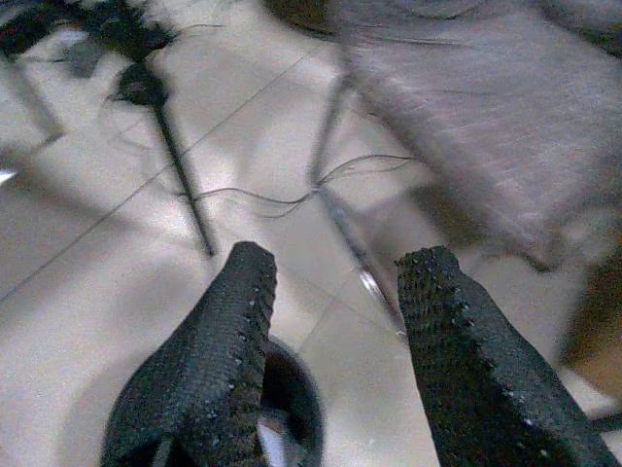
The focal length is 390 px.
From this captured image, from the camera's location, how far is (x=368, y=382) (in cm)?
70.6

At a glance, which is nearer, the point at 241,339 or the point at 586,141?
the point at 241,339

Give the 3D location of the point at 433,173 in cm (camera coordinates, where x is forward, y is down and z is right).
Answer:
(48.7, -7.0, 15.2)

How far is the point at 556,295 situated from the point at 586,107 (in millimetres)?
464

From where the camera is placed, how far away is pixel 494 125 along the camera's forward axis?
48.1 cm

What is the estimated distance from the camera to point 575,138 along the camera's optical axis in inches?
18.63

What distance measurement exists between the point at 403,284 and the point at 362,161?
911 mm

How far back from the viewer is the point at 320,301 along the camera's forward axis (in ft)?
2.59

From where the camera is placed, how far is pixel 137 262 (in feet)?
2.68

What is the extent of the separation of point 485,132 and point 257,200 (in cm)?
55.2

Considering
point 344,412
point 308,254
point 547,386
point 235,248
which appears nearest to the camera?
point 547,386

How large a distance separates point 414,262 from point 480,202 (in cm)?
37.5

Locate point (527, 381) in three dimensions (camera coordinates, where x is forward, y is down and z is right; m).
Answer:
(0.061, 0.024, 0.034)

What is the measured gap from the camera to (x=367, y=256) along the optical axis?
84.8 centimetres

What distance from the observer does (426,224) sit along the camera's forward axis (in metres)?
0.90

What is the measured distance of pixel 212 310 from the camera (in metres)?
0.07

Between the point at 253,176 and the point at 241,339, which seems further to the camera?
the point at 253,176

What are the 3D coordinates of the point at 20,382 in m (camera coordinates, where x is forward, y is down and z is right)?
(0.679, 0.261, -0.497)

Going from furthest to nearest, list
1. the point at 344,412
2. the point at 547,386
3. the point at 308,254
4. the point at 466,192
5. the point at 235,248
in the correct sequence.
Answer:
1. the point at 308,254
2. the point at 344,412
3. the point at 466,192
4. the point at 235,248
5. the point at 547,386

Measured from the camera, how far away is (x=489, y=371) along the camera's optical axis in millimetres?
62

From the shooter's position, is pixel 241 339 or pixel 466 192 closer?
pixel 241 339

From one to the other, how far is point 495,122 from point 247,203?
565 millimetres

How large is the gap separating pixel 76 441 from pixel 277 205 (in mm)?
564
